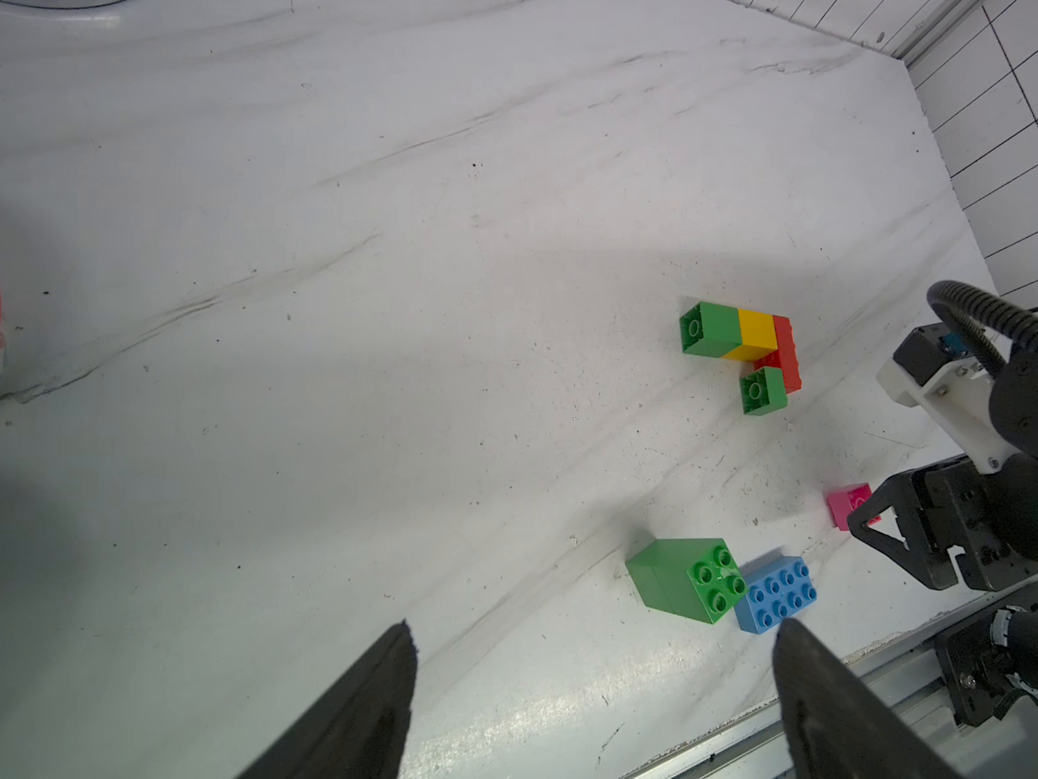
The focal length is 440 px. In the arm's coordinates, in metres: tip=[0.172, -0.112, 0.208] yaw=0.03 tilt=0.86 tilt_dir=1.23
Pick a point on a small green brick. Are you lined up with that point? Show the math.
Small green brick: pixel (687, 577)
Going straight down, the gripper lands at: (451, 578)
Gap right in the picture ≈ 0.119 m
Gap up in the picture ≈ 0.002 m
Picture right, in the arm's axes = (cos(yaw), sin(yaw)) = (cos(0.03), sin(0.03)) = (1.000, 0.030)
Picture up, in the arm's axes = (-sin(yaw), cos(yaw)) = (-0.030, 1.000)
Move = gap right × picture right + gap up × picture up = 0.119 × (1.000, 0.030) + 0.002 × (-0.030, 1.000) = (0.119, 0.006) m
Goal = tip + move = (0.172, -0.112) + (0.119, 0.006) = (0.291, -0.106) m
Length of the move = √(0.119² + 0.006²) = 0.119 m
Lined up (within 0.02 m)? 0.119 ≥ 0.02, so no
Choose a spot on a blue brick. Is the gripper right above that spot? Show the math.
Blue brick: pixel (782, 593)
Going straight down, the gripper lands at: (451, 578)
Gap right in the picture ≈ 0.238 m
Gap up in the picture ≈ -0.014 m
Picture right, in the arm's axes = (cos(yaw), sin(yaw)) = (cos(0.03), sin(0.03)) = (1.000, 0.030)
Picture up, in the arm's axes = (-sin(yaw), cos(yaw)) = (-0.030, 1.000)
Move = gap right × picture right + gap up × picture up = 0.238 × (1.000, 0.030) + (-0.014) × (-0.030, 1.000) = (0.238, -0.007) m
Goal = tip + move = (0.172, -0.112) + (0.238, -0.007) = (0.410, -0.119) m
Length of the move = √(0.238² + (-0.007)²) = 0.238 m
Lined up (within 0.02 m)? 0.238 ≥ 0.02, so no
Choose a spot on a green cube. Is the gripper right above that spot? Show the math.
Green cube: pixel (765, 396)
Going straight down, the gripper lands at: (451, 578)
Gap right in the picture ≈ 0.241 m
Gap up in the picture ≈ 0.129 m
Picture right, in the arm's axes = (cos(yaw), sin(yaw)) = (cos(0.03), sin(0.03)) = (1.000, 0.030)
Picture up, in the arm's axes = (-sin(yaw), cos(yaw)) = (-0.030, 1.000)
Move = gap right × picture right + gap up × picture up = 0.241 × (1.000, 0.030) + 0.129 × (-0.030, 1.000) = (0.237, 0.136) m
Goal = tip + move = (0.172, -0.112) + (0.237, 0.136) = (0.409, 0.024) m
Length of the move = √(0.237² + 0.136²) = 0.273 m
Lined up (within 0.02 m)? 0.273 ≥ 0.02, so no
